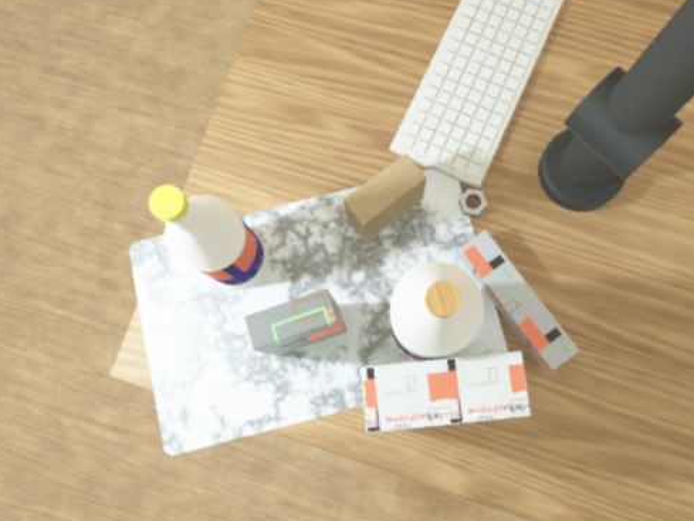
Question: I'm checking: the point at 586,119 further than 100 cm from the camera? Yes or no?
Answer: No.

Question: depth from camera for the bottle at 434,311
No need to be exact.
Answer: 57 cm.

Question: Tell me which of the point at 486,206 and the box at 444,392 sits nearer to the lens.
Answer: The box at 444,392.

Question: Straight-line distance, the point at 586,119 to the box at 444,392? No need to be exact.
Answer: 32 cm.

